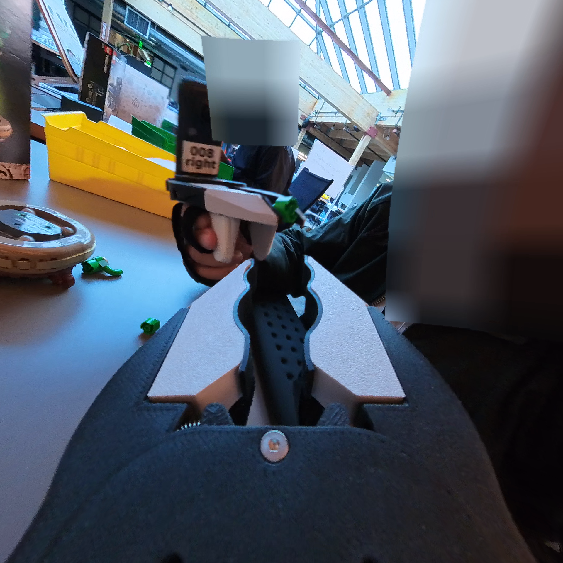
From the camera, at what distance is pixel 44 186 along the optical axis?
0.396m

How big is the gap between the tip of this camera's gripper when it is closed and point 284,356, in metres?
0.174

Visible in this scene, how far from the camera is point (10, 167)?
354 millimetres

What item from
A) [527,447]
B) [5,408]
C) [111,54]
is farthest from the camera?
[111,54]

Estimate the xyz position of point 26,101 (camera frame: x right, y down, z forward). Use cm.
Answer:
(-36.5, -25.7, 33.8)

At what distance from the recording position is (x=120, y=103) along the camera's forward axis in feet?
3.893

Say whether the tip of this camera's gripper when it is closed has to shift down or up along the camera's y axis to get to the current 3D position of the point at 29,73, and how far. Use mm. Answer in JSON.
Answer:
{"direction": "up", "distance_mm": 273}

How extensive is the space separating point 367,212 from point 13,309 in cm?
45.6

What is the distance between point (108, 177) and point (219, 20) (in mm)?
6762

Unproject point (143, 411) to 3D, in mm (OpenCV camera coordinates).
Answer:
(-35, 33, 60)

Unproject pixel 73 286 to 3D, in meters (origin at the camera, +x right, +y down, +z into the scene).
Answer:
(-0.224, 0.006, 0.255)

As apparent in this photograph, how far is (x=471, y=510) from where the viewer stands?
0.145ft

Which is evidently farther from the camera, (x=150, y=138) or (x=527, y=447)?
(x=150, y=138)

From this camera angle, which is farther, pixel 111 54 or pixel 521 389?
pixel 111 54

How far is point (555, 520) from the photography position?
0.197 m

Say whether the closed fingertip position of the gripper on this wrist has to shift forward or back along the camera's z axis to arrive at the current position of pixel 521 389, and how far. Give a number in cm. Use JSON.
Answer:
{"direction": "forward", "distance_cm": 7.1}

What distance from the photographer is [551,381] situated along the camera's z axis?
0.696 ft

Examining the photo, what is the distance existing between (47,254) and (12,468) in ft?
0.524

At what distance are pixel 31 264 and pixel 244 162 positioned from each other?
941mm

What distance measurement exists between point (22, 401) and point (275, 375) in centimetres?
19.6

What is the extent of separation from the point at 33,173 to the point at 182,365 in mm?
571

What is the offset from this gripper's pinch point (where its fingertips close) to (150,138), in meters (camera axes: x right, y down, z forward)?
(-0.398, -0.421, 0.566)

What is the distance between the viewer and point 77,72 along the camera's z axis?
3.013ft

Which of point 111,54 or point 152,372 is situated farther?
point 111,54

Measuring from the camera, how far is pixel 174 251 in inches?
16.52

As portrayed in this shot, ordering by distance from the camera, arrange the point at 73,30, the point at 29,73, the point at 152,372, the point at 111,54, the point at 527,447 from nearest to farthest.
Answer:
the point at 152,372
the point at 527,447
the point at 29,73
the point at 111,54
the point at 73,30

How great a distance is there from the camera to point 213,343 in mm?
79
